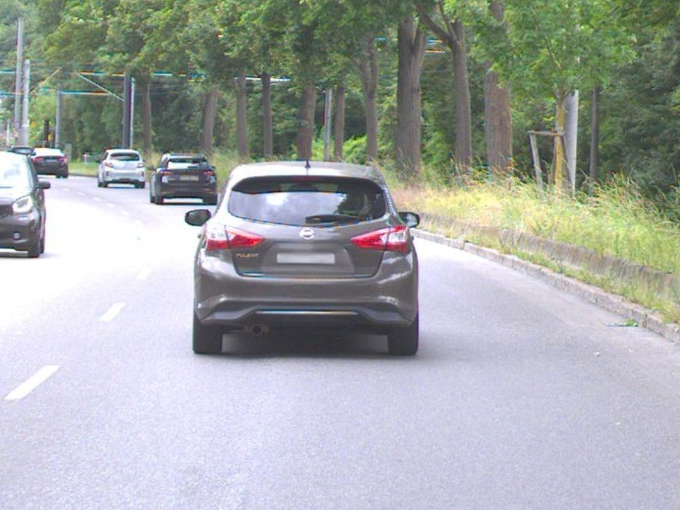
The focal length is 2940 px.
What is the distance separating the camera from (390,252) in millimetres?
21970

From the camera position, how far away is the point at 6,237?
44.1 m

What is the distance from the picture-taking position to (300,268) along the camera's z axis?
21.7 metres

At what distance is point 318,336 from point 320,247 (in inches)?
46.9

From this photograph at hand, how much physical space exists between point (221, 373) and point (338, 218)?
1.72 meters

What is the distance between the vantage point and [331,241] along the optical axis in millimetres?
21949

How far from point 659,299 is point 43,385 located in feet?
35.3

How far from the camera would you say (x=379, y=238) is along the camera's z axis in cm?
2197

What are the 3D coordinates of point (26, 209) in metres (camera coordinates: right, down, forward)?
(-4.67, -0.67, 44.11)

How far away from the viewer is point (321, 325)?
21.9 metres

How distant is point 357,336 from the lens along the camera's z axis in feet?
74.8

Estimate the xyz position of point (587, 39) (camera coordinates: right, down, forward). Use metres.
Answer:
(4.78, -4.12, 56.66)

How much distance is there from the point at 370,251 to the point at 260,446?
6144 millimetres

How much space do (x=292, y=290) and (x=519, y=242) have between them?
901 inches

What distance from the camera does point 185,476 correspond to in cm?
1450

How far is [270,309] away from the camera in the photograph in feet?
71.7

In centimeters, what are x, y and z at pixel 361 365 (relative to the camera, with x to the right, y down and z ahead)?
(15, 81, 2190)
